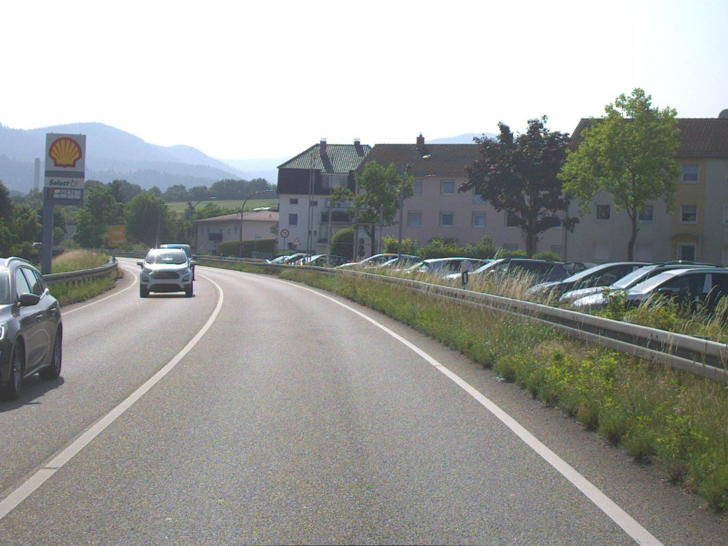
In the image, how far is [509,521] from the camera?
9181 millimetres

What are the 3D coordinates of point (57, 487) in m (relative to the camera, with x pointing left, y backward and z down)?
(2.04, -10.37, 1.42)

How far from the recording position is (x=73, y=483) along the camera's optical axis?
1050 centimetres

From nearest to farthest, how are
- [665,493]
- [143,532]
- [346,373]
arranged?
[143,532], [665,493], [346,373]

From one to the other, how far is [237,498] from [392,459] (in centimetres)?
214

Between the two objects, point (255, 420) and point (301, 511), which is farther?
point (255, 420)

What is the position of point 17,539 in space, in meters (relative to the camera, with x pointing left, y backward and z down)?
(1.87, -8.39, 1.43)

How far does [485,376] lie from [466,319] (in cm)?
684

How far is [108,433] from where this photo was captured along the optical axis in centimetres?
1337

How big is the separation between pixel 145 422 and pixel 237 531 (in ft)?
18.9

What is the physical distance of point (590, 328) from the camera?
1836cm

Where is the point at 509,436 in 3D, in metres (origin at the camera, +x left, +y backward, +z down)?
(-1.23, -13.22, 1.38)

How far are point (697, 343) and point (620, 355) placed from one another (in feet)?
12.0

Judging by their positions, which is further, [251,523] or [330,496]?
[330,496]

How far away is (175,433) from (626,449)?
153 inches

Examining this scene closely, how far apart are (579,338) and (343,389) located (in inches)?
127

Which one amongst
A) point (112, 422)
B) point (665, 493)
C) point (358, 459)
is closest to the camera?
point (665, 493)

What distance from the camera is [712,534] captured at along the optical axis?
8.75m

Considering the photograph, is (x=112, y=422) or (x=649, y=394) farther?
(x=112, y=422)

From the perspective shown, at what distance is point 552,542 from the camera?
8.50 meters

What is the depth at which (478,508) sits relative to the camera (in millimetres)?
9530

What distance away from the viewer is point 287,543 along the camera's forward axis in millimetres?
8384

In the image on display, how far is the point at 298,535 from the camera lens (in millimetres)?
8623
